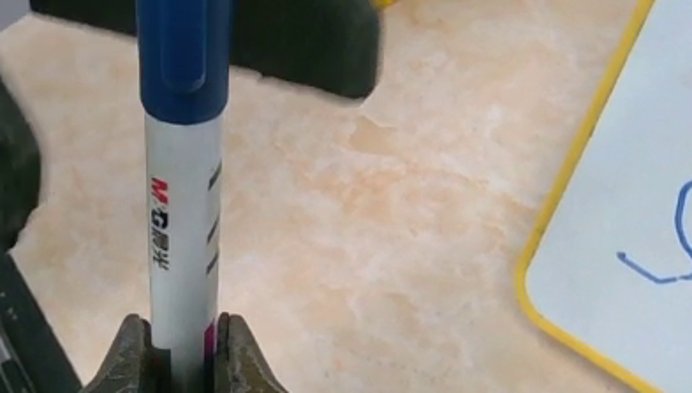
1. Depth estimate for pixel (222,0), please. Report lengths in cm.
I'd say 8.6 cm.
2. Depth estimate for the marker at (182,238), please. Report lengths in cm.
I'd say 10.4 cm.
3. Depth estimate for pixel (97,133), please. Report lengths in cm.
I'd say 55.3 cm.
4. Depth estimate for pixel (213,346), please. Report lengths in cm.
I'd say 12.0 cm.
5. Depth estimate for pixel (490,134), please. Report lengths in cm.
I'd say 50.8 cm.
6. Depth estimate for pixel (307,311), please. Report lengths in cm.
I'd say 44.9 cm.
